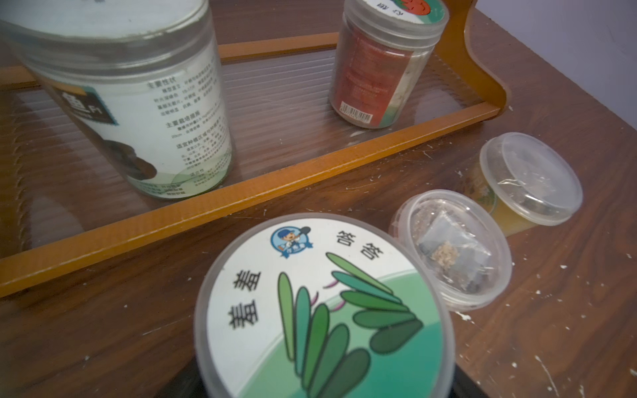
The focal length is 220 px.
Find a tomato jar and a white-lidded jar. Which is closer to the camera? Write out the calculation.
Tomato jar: at (390, 31), depth ≈ 16.5 cm
White-lidded jar: at (445, 230), depth ≈ 14.1 cm
Compare the depths: 14.1 < 16.5
Answer: white-lidded jar
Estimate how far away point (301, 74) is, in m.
0.273
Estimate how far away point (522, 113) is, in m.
0.331
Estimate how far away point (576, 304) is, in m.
0.204
